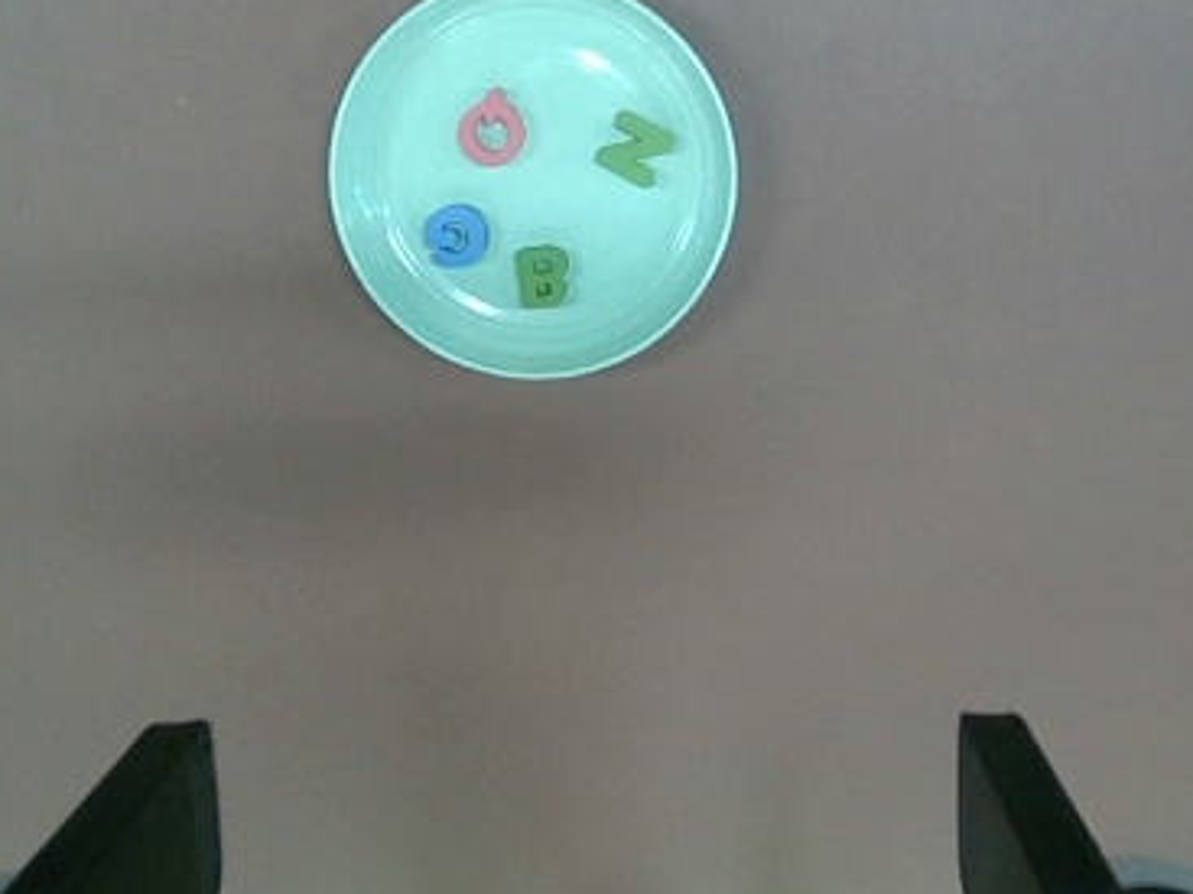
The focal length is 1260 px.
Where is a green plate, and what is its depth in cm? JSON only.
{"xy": [528, 138], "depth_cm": 63.0}
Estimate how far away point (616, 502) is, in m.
0.664
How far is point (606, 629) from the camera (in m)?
0.677
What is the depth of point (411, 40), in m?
0.613
